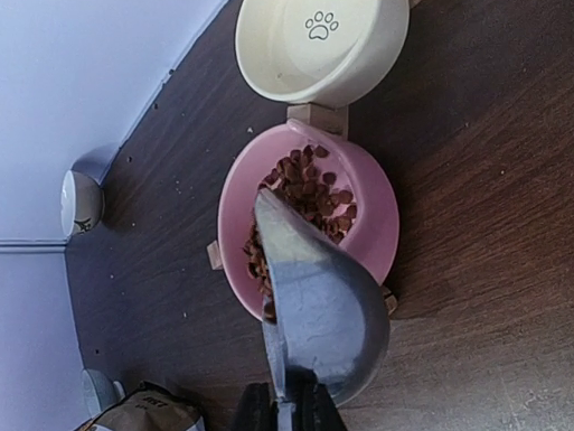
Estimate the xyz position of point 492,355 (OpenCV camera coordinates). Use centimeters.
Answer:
(11.8, 8.2, 18.7)

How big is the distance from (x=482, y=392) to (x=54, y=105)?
601 millimetres

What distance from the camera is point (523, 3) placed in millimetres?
168

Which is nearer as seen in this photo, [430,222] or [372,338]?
[372,338]

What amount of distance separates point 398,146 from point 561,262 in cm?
12.3

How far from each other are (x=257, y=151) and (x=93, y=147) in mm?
474

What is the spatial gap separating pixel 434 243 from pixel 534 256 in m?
0.062

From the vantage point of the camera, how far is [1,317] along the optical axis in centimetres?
73.9

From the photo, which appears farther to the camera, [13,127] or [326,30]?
[13,127]

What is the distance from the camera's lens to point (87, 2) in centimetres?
34.0

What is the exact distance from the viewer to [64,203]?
0.637m

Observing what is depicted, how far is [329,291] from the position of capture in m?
0.098

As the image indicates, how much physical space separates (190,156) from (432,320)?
30.6 centimetres

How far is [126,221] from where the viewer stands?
1.782ft

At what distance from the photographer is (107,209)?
0.615 meters

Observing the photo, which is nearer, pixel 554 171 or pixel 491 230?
pixel 554 171

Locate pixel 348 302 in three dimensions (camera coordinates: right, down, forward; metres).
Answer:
(0.016, 0.023, 0.097)

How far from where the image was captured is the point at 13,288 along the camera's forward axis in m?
0.791

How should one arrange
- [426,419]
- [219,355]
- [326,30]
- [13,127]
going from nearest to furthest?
[426,419], [326,30], [219,355], [13,127]

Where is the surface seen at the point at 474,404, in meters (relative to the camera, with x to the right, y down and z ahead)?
(0.113, 0.115, 0.192)

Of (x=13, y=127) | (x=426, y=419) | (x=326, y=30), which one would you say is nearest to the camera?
(x=426, y=419)

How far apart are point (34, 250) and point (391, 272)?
0.968 meters

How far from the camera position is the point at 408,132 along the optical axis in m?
0.228
